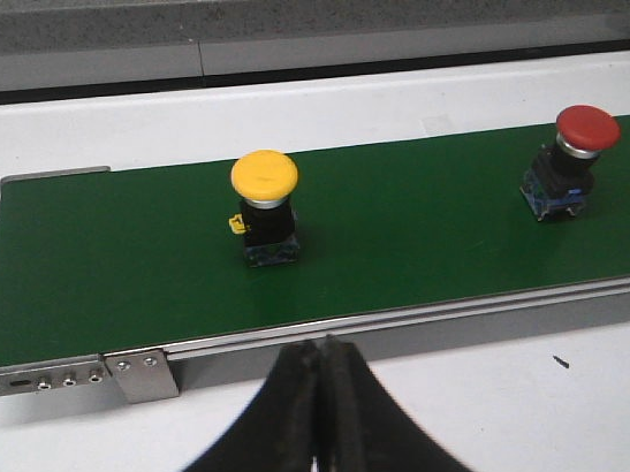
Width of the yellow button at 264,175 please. Approximately 38 millimetres
